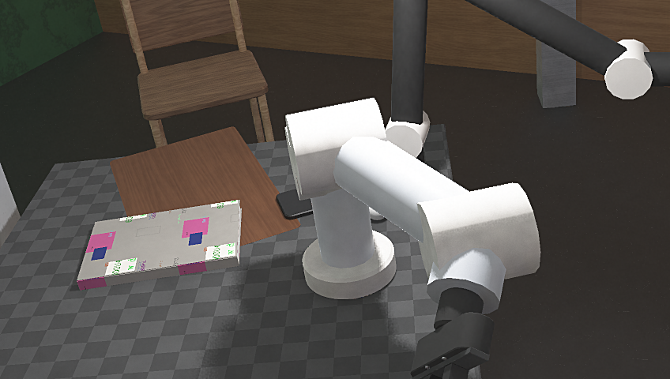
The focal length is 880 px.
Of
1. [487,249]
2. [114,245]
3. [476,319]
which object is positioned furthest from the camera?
[114,245]

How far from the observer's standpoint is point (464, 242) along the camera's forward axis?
86.1 centimetres

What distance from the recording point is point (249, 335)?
3.677 feet

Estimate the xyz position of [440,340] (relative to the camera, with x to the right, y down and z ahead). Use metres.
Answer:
(0.100, 0.143, 0.833)

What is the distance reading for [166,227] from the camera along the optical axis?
1346 millimetres

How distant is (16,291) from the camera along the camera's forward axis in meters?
1.28

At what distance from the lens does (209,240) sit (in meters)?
1.30

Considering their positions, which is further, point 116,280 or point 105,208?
point 105,208

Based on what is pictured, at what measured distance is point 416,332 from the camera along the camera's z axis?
1082 millimetres

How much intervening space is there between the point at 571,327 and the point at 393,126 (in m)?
1.41

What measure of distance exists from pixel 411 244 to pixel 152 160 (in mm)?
565

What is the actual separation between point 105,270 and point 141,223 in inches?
4.85

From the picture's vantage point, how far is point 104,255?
1300 mm

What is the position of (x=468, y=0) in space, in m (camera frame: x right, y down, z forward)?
(0.175, -0.249, 1.161)

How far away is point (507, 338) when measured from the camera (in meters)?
2.45

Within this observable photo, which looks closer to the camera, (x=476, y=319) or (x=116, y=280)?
(x=476, y=319)

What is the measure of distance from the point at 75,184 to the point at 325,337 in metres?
0.66

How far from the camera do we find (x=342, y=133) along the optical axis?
978 mm

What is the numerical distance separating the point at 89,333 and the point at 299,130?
430 mm

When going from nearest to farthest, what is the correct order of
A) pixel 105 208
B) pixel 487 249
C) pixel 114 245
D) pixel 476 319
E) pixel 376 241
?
pixel 476 319, pixel 487 249, pixel 376 241, pixel 114 245, pixel 105 208

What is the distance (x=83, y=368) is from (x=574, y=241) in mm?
2006

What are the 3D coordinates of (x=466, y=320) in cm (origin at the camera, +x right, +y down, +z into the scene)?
(12.0, 12.0, 80.3)
